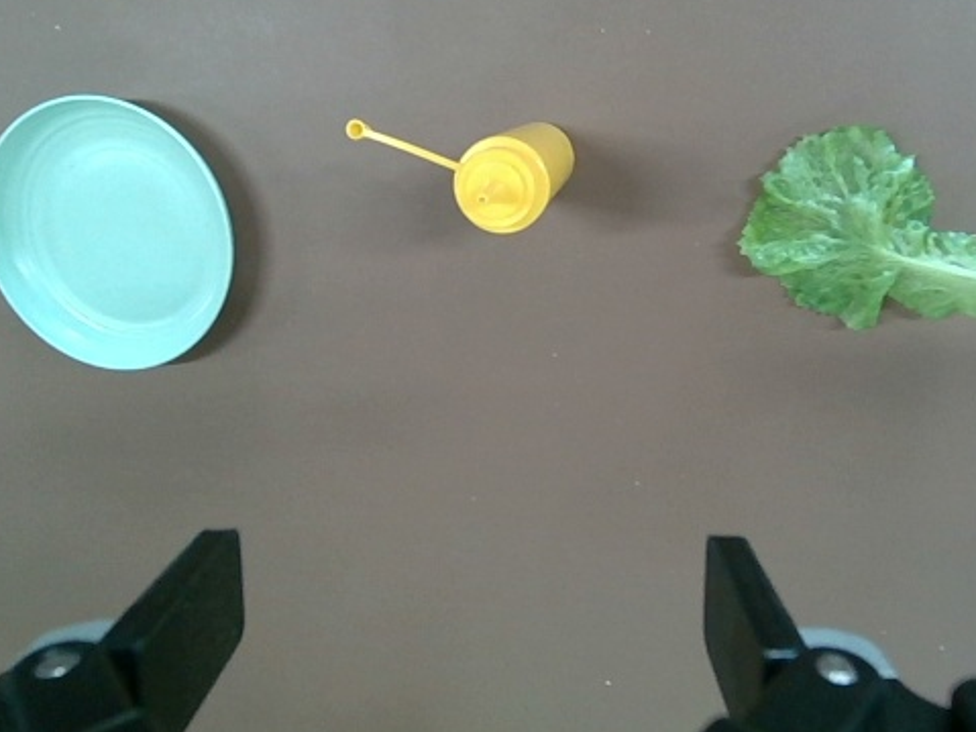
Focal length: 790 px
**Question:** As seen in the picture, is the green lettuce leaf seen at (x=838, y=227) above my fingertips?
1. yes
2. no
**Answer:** 1

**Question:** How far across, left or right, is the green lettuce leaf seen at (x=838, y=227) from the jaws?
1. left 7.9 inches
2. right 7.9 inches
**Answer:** 2

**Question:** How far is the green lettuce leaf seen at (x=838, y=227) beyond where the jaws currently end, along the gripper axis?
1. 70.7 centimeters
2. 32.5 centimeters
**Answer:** 2

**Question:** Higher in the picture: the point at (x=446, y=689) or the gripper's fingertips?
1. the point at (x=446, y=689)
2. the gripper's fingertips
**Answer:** 2

